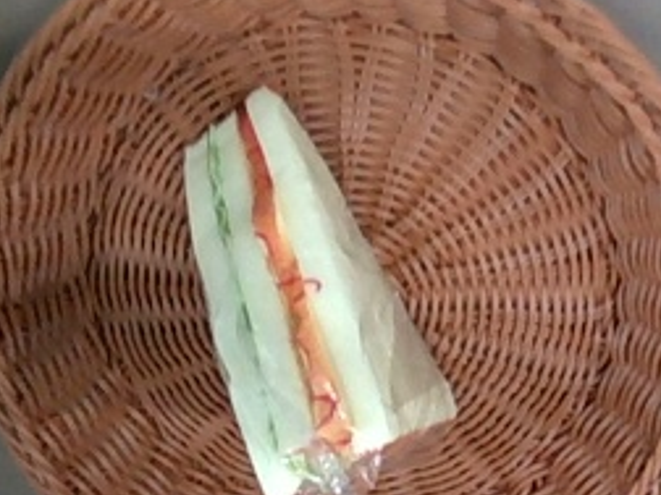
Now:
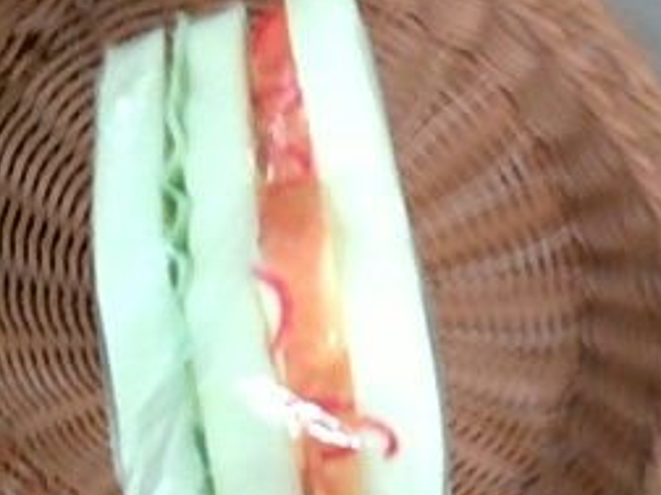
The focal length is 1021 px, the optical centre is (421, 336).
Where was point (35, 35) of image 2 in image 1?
[123, 130]
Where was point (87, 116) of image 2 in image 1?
[177, 179]
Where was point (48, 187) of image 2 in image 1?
[163, 244]
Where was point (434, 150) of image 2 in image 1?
[444, 118]
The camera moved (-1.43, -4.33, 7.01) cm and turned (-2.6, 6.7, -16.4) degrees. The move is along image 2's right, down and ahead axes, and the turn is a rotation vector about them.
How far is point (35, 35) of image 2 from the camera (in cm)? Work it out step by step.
In image 1: (123, 130)
Lens distortion: small
With the camera's turn undone = (123, 130) rotated by (2.6, -6.7, 16.4) degrees = (68, -25)
Parallax in y = -25 - 35 = -60 px
Pixels from centre = -25 - 336 = -361 px
Depth = (focal length × move down - pixels from centre × move ahead) / parallax = (1021 × (-4.33) - (-361) × 7.01) / (-60) = (-4420.93 - (-2530.61)) / (-60) = -1890.32 / (-60) = 31.5 cm
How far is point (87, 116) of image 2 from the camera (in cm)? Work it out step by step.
In image 1: (177, 179)
Lens distortion: small
With the camera's turn undone = (177, 179) rotated by (2.6, -6.7, 16.4) degrees = (109, 43)
Parallax in y = 43 - 116 = -73 px
Pixels from centre = 43 - 336 = -293 px
Depth = (focal length × move down - pixels from centre × move ahead) / parallax = (1021 × (-4.33) - (-293) × 7.01) / (-73) = (-4420.93 - (-2053.93)) / (-73) = -2367 / (-73) = 32.4 cm
